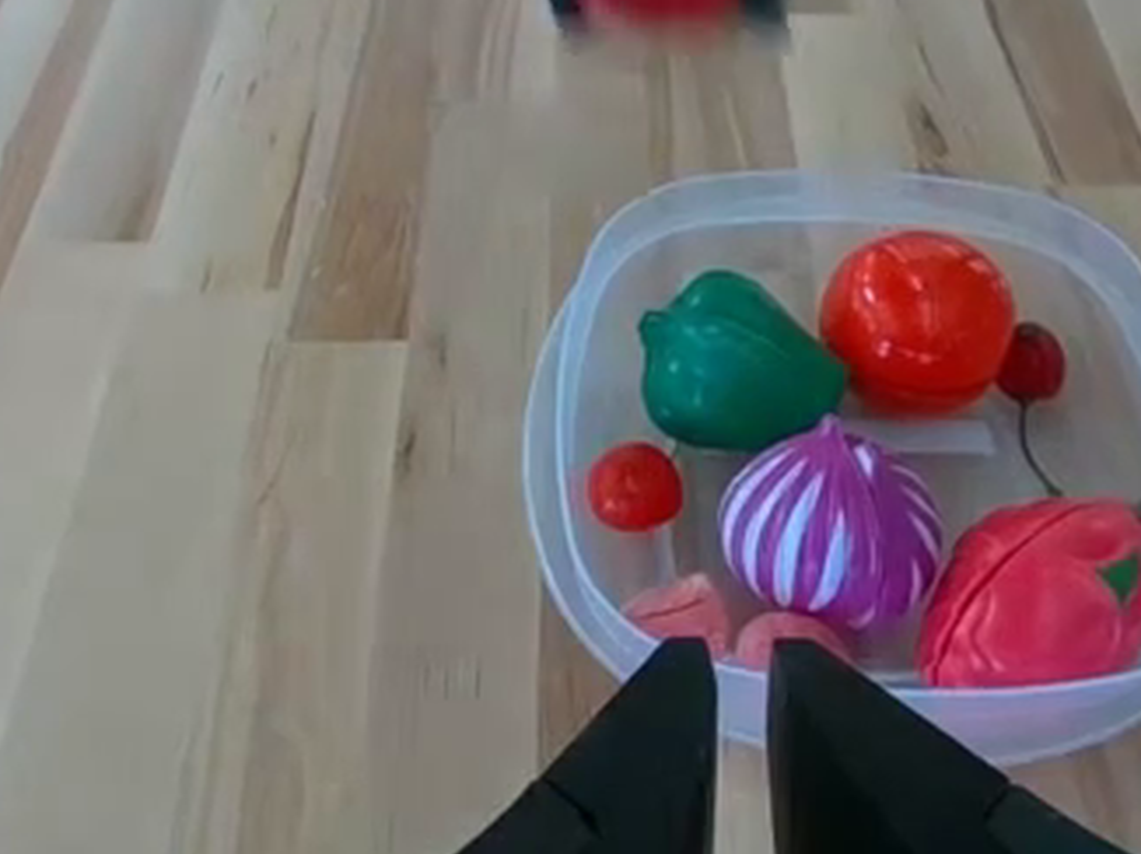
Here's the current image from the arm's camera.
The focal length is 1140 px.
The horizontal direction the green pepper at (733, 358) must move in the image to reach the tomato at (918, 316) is right.
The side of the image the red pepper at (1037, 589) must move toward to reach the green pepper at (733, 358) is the left.
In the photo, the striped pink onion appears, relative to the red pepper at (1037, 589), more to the left.
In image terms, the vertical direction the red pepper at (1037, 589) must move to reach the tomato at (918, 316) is up.
